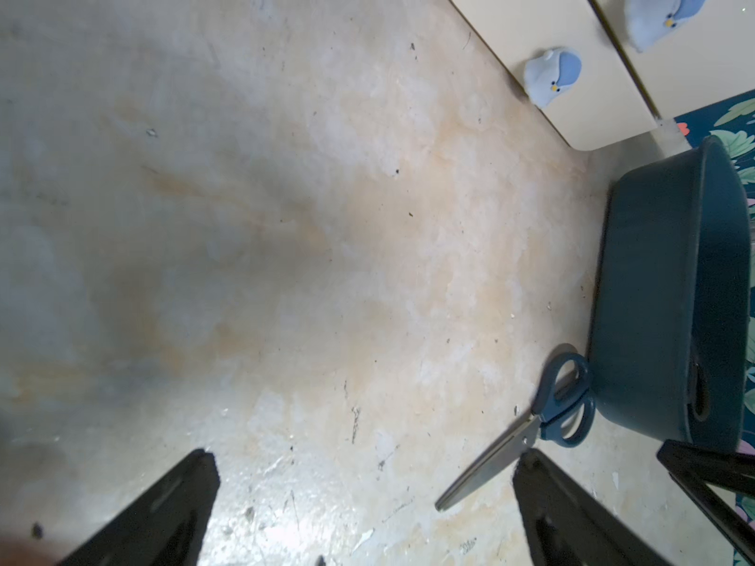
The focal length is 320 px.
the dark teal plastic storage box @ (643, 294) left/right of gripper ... right
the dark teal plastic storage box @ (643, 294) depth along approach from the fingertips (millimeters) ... 152
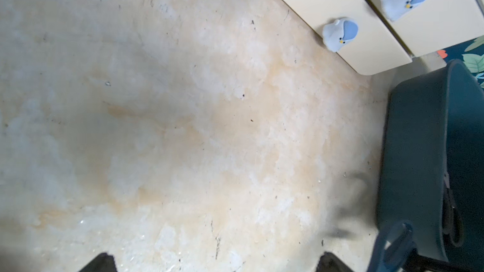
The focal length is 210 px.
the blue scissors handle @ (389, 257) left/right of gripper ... right
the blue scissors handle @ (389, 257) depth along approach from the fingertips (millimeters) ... 63
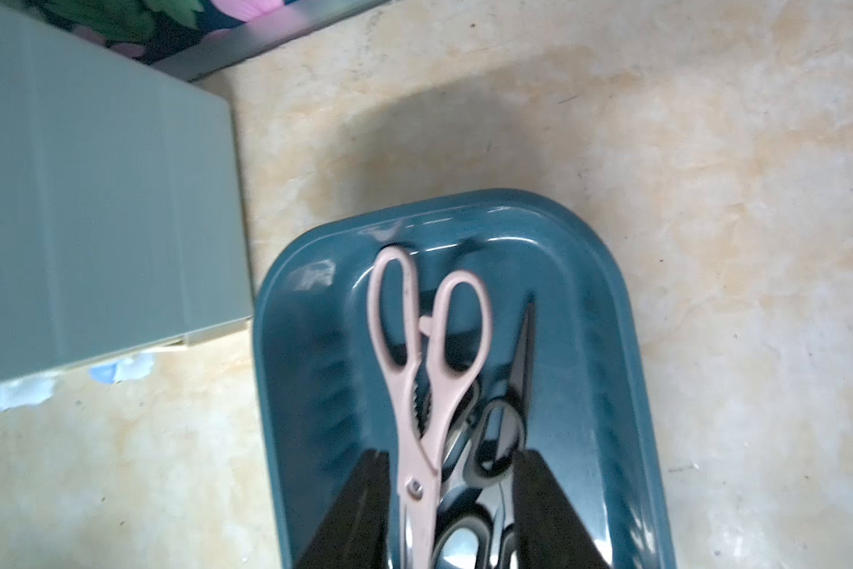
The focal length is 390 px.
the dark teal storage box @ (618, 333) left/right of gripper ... right
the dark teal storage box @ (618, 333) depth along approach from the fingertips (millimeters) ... 56
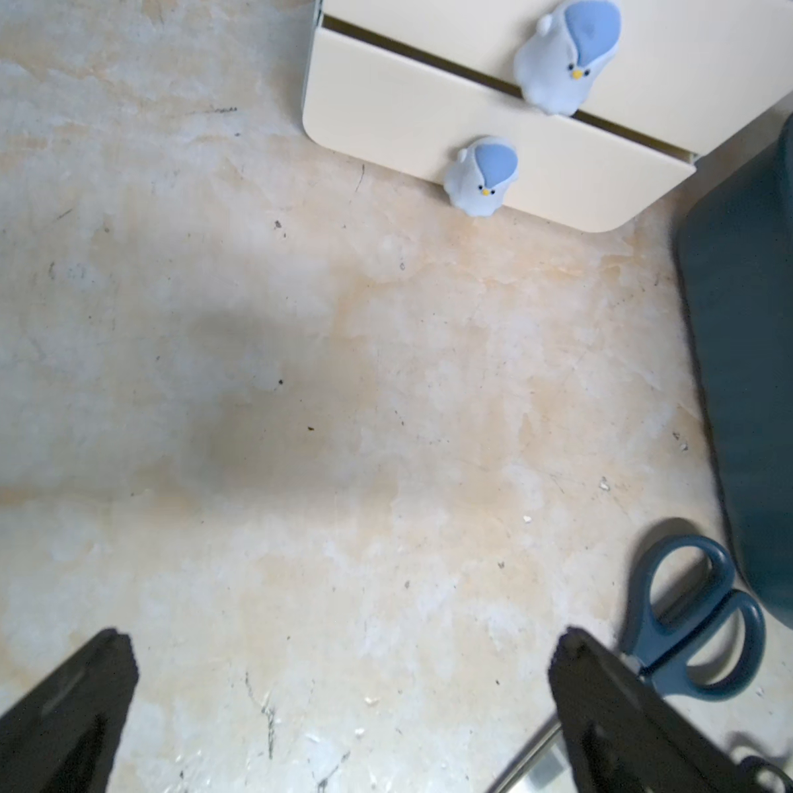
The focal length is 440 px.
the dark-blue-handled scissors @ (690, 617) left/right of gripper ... right
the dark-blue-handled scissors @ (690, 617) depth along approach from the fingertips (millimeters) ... 74
